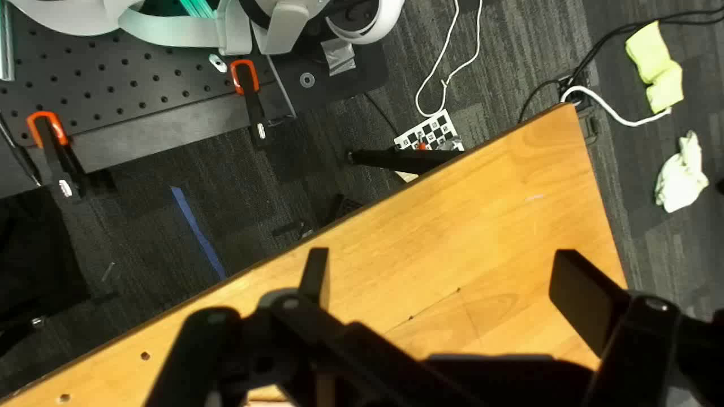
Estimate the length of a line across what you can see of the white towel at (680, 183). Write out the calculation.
True span ~ 28.2 cm
Opposite edges: (665, 209), (701, 149)
Span in the image = sqrt((701 - 665)**2 + (209 - 149)**2) = 70 px
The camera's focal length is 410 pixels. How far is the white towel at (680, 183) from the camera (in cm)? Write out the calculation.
Depth = focal length * true span / span in the image = 410 * 28.2 / 70 = 165.2 cm
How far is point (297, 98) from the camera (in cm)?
54.9
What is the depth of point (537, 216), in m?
0.516
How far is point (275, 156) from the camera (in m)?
1.312
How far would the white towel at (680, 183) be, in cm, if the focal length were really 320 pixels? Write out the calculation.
Depth = focal length * true span / span in the image = 320 * 28.2 / 70 = 128.9 cm
